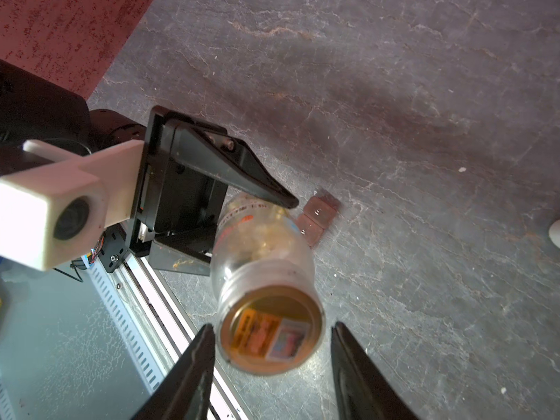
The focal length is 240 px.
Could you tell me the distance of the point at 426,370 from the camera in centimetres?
29.5

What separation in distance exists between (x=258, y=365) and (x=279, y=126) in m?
0.345

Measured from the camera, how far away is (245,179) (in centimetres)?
14.1

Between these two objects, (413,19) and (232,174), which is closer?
(232,174)

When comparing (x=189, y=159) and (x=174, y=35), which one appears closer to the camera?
(x=189, y=159)

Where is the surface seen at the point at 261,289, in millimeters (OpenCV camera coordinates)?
(-6, 24, 78)

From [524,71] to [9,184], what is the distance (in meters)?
0.467

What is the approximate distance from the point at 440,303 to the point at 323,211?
173 mm

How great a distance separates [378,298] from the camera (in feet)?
1.040

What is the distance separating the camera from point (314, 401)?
328 millimetres

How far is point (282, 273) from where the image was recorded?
8.4 centimetres

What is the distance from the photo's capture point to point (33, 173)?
8.7 cm

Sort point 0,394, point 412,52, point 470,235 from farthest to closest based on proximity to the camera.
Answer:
point 0,394 → point 412,52 → point 470,235

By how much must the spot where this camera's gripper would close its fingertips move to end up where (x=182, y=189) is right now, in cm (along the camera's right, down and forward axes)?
(-6.4, -6.2, 6.9)

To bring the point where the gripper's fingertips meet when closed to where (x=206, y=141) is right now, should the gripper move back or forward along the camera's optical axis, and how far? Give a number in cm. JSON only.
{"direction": "forward", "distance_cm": 4.3}

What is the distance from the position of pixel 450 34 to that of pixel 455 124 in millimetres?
118

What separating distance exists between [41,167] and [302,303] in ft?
0.382

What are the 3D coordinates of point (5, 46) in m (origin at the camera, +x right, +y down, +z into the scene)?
(-0.532, -0.296, 0.424)

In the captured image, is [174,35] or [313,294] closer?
[313,294]

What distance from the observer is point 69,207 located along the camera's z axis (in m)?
0.091

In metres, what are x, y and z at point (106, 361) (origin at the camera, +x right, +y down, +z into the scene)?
(-0.325, 0.264, 0.432)

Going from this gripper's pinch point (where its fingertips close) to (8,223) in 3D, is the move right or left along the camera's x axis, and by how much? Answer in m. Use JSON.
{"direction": "left", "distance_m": 0.092}

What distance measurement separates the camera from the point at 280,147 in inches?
14.80

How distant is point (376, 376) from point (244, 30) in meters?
0.501

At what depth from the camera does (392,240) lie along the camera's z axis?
1.045ft

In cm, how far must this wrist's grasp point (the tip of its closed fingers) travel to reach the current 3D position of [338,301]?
25.9

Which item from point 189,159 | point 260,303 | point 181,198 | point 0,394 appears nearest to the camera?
point 260,303
